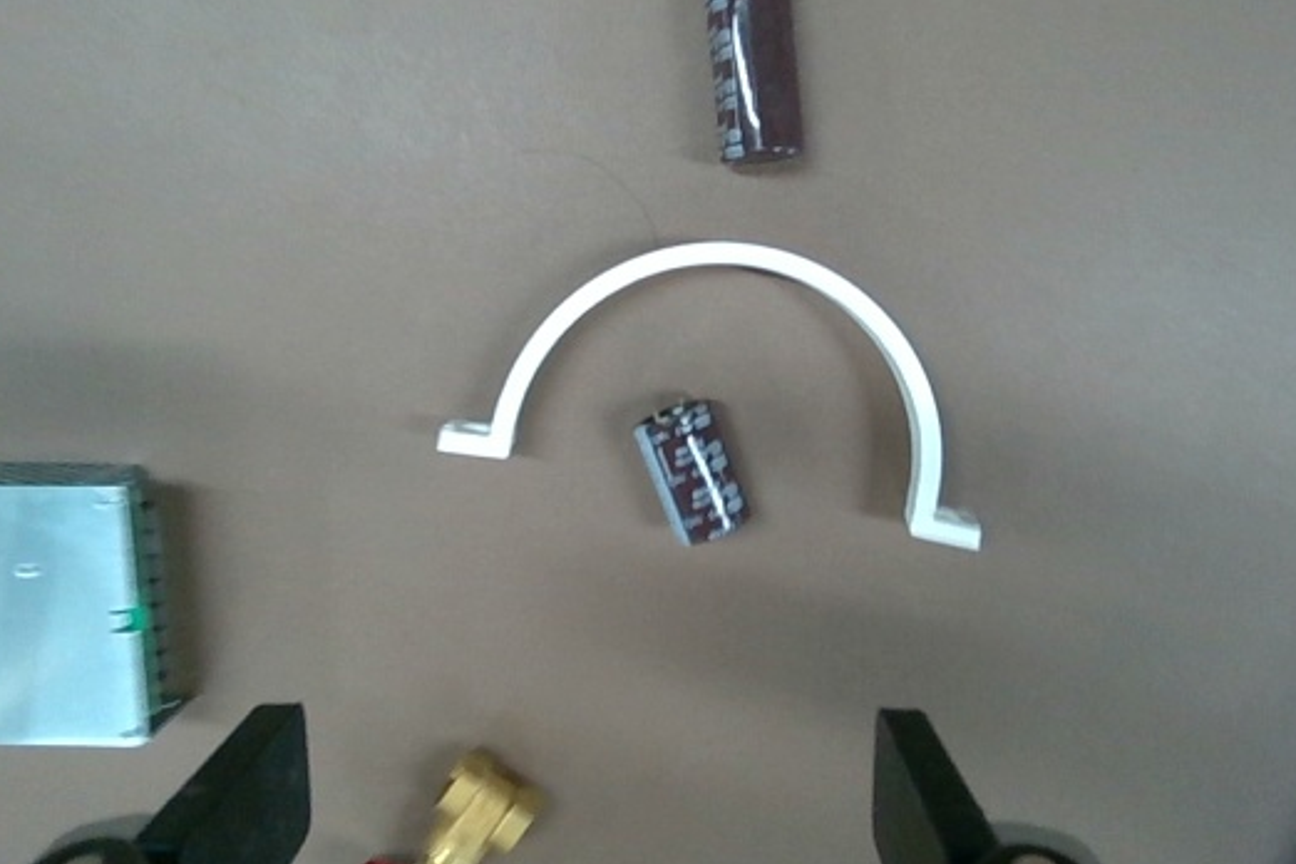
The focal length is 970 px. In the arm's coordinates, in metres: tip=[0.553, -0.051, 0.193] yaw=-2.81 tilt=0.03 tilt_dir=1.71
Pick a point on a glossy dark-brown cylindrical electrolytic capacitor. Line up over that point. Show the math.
Glossy dark-brown cylindrical electrolytic capacitor: pixel (751, 1)
Going straight down, the gripper lands at: (627, 498)
Gap right in the image ≈ 0.045 m
Gap up in the image ≈ 0.175 m
Image right, in the arm's axes = (cos(yaw), sin(yaw)) = (cos(-2.81), sin(-2.81)) = (-0.946, -0.326)
Image up, in the arm's axes = (-sin(yaw), cos(yaw)) = (0.326, -0.946)
Move = gap right * image right + gap up * image up = 0.045 * (-0.946, -0.326) + 0.175 * (0.326, -0.946) = (0.014, -0.180) m
Goal = tip + move = (0.553, -0.051) + (0.014, -0.180) = (0.567, -0.231) m
Distance to move = sqrt(0.014^2 + (-0.180)^2) = 0.181 m
Already lined up (within 0.02 m)? 0.181 >= 0.02, so no
